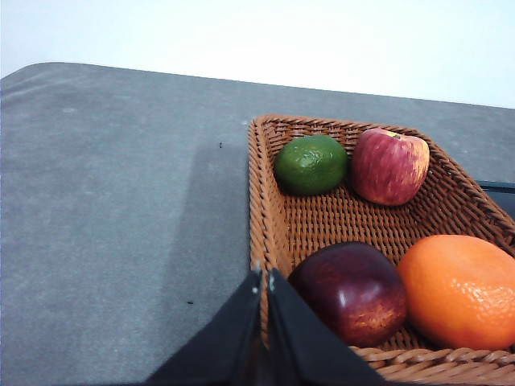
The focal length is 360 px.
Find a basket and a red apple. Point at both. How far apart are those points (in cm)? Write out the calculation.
Basket: pixel (290, 225), depth ≈ 32.4 cm
Red apple: pixel (390, 161), depth ≈ 32.8 cm
Difference across the image ≈ 10.6 cm
Depth difference = 32.8 - 32.4 = 0.4 cm
Total distance = √(difference across the image² + depth difference²) = √(10.6² + 0.4²) = 10.6 cm
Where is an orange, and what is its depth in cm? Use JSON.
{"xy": [459, 277], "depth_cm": 21.0}
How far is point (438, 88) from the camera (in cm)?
72.7
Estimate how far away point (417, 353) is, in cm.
16.7
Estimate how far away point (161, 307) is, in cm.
25.0
